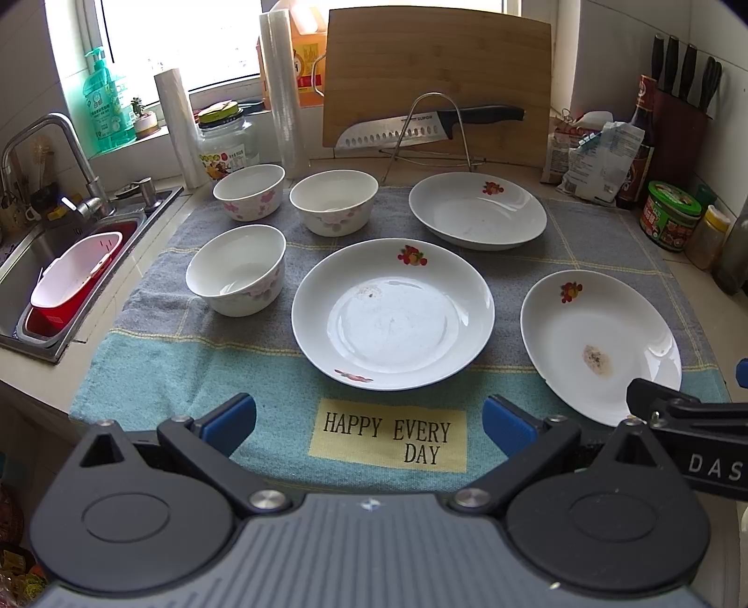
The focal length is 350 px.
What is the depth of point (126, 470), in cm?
5.8
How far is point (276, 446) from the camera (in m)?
0.257
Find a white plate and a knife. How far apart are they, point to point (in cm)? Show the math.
White plate: pixel (377, 322), depth ~ 33.0 cm
Knife: pixel (427, 127), depth ~ 46.3 cm
Difference in the image plane ~ 29.6 cm
Depth difference = 46.3 - 33.0 = 13.3 cm
Straight-line distance = sqrt(difference in the image plane**2 + depth difference**2) = sqrt(29.6**2 + 13.3**2) = 32.5 cm
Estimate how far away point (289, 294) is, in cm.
36.7
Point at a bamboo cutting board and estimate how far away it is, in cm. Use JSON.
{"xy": [388, 55], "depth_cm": 42.8}
